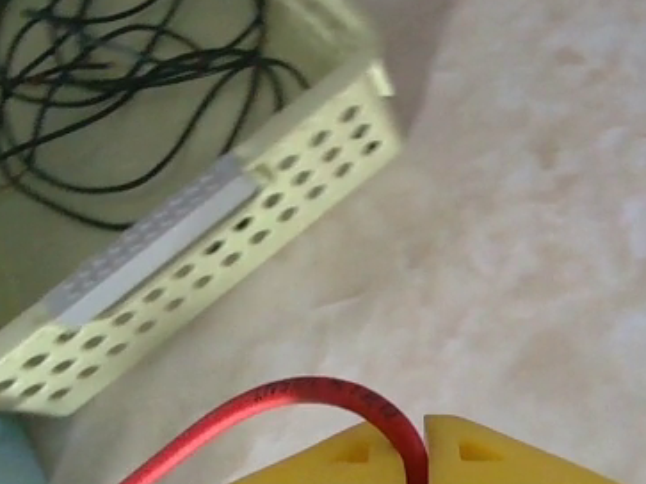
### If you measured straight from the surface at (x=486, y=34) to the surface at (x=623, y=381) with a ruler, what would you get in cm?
About 16.5 cm.

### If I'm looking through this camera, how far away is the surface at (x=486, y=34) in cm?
About 31.3 cm.

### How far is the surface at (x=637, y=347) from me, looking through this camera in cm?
About 24.5 cm.

